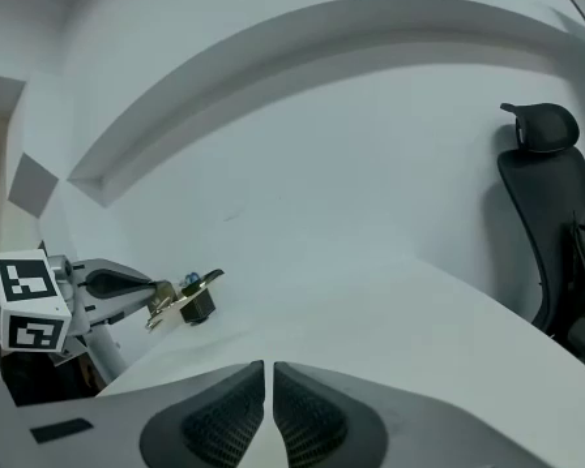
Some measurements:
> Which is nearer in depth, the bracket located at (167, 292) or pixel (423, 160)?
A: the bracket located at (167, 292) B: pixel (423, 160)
A
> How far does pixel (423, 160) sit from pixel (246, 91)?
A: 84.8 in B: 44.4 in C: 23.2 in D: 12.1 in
C
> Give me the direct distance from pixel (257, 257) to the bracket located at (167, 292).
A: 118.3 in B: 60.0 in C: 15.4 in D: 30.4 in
C
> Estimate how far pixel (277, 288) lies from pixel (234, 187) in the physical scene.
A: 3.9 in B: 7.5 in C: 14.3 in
C
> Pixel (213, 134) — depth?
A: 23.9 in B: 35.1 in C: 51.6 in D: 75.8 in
A
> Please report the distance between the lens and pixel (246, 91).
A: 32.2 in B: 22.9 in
B
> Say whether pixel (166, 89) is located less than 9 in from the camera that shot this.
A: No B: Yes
A
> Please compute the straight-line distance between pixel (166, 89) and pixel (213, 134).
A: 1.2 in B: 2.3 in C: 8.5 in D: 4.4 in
C
